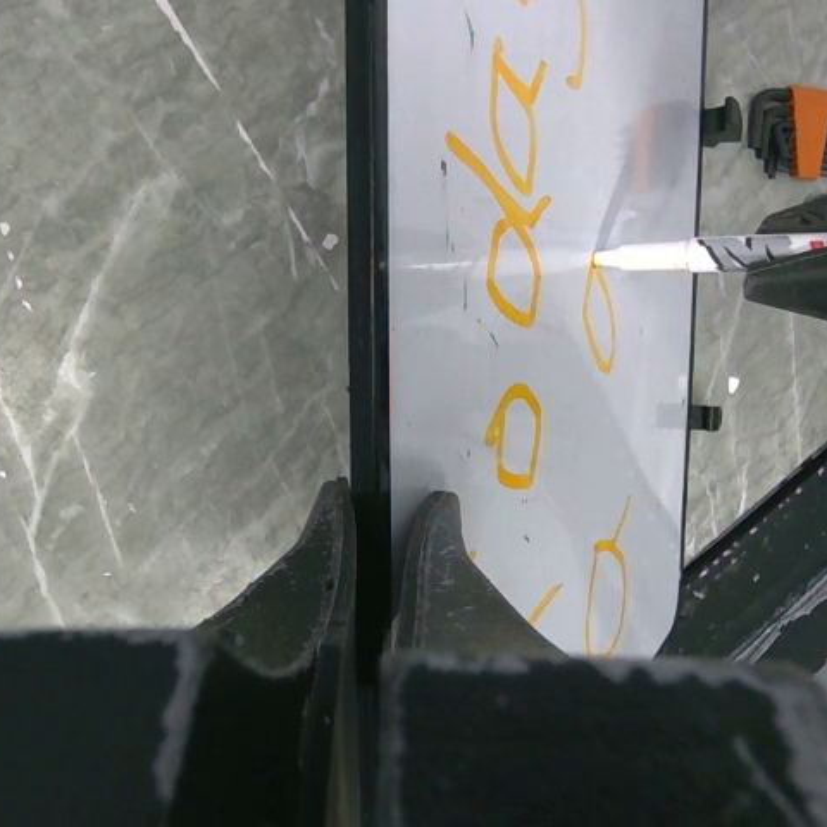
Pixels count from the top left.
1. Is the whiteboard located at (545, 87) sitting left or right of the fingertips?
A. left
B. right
B. right
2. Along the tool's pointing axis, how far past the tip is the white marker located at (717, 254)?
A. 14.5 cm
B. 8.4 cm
B. 8.4 cm
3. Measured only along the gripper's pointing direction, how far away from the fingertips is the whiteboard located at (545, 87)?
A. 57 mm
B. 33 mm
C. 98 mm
C. 98 mm
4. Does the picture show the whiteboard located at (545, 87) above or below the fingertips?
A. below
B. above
B. above
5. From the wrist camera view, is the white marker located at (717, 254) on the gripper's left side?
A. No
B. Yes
A. No
